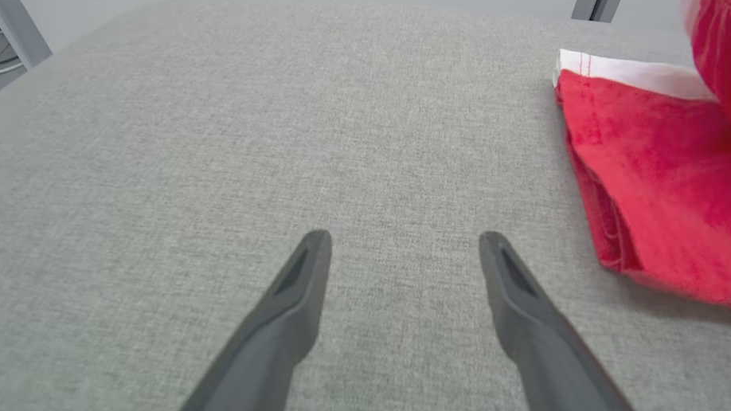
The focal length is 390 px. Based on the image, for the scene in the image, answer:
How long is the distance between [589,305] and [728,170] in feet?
0.326

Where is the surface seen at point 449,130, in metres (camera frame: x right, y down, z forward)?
(0.044, -0.040, 0.203)

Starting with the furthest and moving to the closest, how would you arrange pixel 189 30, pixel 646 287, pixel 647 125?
pixel 189 30 > pixel 647 125 > pixel 646 287

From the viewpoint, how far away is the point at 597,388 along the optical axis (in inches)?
2.24

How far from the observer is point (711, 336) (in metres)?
0.122

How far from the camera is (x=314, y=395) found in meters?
0.125

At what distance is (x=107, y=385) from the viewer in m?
0.133

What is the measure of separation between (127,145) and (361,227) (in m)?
0.133

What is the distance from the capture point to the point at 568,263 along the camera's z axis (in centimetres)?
14.5

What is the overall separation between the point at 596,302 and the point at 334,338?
97 mm

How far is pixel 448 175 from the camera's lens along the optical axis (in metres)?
0.180

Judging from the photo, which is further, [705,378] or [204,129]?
[204,129]

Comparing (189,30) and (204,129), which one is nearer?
(204,129)

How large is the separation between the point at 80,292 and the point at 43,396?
0.122ft

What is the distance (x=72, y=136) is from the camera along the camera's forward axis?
223 mm

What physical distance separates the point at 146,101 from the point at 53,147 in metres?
0.051

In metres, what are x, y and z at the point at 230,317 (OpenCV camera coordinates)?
(-0.047, 0.040, 0.144)

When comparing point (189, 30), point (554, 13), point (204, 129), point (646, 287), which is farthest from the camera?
point (554, 13)

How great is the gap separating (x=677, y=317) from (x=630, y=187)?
0.181 feet

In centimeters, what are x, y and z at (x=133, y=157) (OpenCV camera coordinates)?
(-11.3, -2.4, 20.6)

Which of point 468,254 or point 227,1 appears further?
point 227,1

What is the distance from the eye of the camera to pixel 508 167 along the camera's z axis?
0.594ft

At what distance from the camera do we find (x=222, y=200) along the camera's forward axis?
180 millimetres
